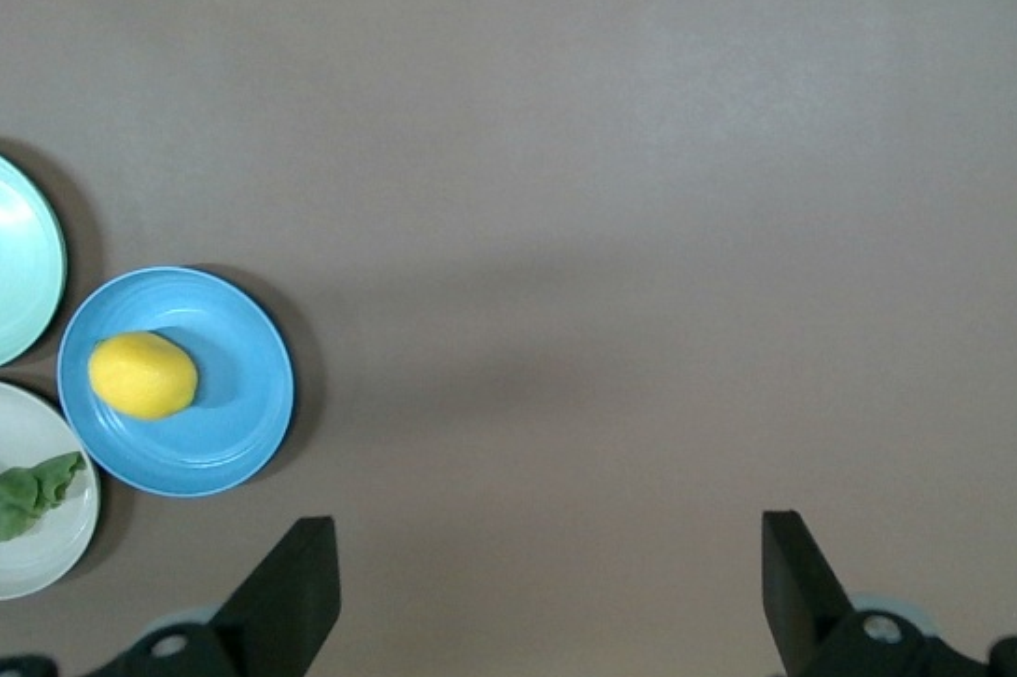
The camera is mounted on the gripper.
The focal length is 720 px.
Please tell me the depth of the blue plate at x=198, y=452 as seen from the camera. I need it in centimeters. 61.1 centimeters
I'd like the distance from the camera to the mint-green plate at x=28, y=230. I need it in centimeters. 58.7 centimeters
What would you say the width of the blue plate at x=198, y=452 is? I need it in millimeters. 190 millimeters
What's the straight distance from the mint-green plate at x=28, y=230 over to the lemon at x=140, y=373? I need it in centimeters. 16.4 centimeters
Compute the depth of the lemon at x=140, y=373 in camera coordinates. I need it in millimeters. 553 millimeters
